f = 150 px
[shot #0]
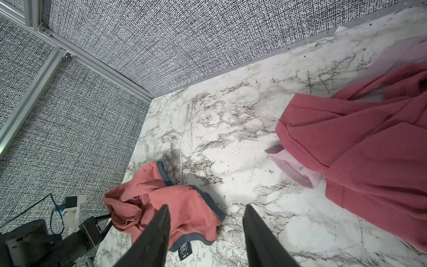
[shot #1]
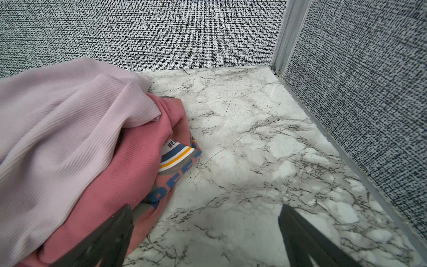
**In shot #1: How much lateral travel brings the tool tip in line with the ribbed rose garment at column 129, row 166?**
Around 0.063m to the left.

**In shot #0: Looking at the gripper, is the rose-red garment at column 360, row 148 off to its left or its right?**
Right!

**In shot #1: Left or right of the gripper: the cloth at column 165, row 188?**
The answer is left.

